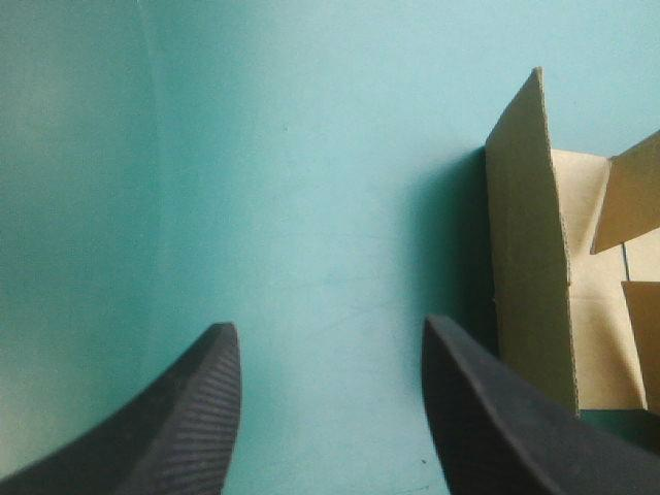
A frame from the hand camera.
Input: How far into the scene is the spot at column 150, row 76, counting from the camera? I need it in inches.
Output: approx. 13.1 inches
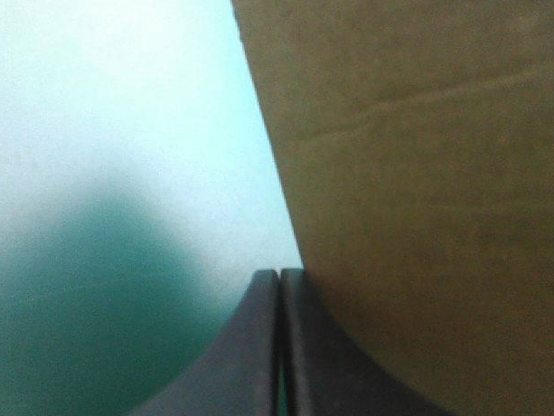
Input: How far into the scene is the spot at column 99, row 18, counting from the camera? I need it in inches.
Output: approx. 16.6 inches
